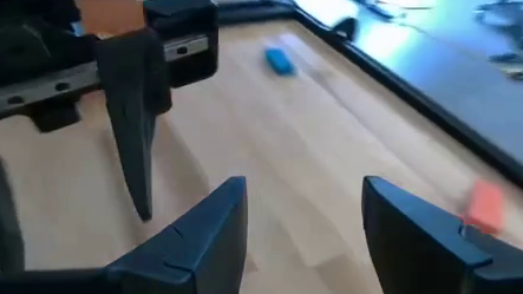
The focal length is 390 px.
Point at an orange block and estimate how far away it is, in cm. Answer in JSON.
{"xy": [484, 214], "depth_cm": 36.3}
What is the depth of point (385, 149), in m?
0.473
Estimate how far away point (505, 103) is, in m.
2.345
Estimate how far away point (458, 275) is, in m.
0.060
